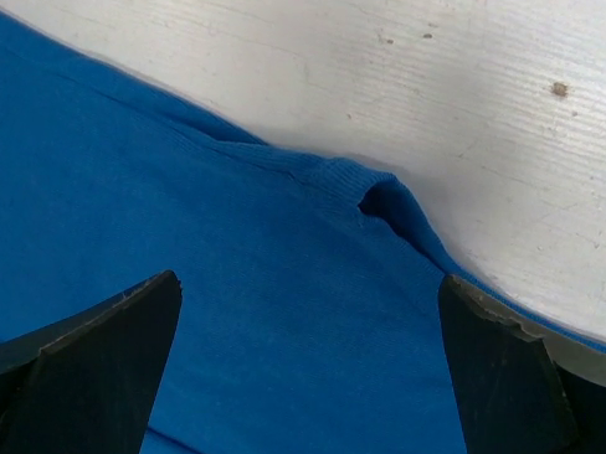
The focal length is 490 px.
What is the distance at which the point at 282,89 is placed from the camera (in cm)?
21.6

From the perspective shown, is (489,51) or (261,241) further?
(261,241)

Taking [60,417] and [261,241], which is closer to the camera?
[60,417]

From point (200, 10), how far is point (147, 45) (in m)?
0.032

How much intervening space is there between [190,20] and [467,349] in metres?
0.184

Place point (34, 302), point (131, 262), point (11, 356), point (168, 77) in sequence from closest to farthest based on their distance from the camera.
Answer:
point (11, 356)
point (168, 77)
point (131, 262)
point (34, 302)

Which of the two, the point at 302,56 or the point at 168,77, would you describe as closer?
the point at 302,56

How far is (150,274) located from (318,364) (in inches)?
3.90

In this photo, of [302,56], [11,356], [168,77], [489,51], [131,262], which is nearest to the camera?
[11,356]

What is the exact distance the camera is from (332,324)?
0.235 m

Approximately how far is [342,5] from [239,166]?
0.272 feet

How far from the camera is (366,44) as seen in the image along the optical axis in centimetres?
20.1

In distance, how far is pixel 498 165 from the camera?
0.198 meters

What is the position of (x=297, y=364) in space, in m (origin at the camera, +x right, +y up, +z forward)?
(-0.003, -0.069, 0.246)

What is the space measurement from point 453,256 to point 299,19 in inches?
4.81

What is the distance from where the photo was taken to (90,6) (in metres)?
0.233

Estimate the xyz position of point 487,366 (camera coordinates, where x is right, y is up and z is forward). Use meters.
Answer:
(0.040, -0.030, 0.103)

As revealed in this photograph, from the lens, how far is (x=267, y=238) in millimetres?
235

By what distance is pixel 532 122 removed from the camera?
0.624ft

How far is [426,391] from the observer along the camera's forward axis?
0.229 meters

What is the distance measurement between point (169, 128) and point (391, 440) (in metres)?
0.188

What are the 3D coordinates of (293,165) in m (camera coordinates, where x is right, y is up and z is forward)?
(-0.004, 0.025, 0.202)

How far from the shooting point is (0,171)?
0.891 feet
